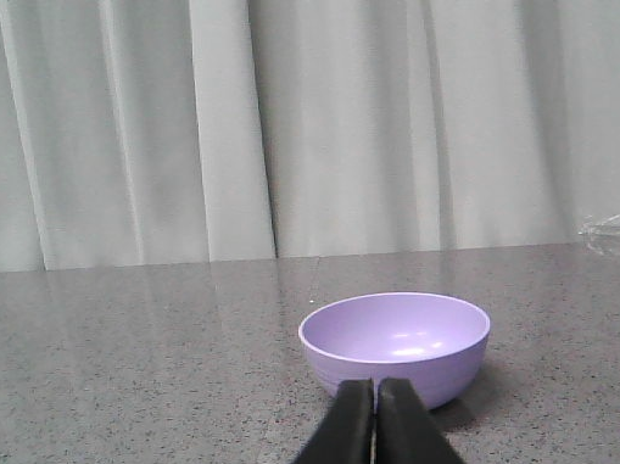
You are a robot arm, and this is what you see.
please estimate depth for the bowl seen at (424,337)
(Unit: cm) 47.0
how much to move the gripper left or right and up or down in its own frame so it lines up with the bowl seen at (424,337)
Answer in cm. right 4.0, down 14.5
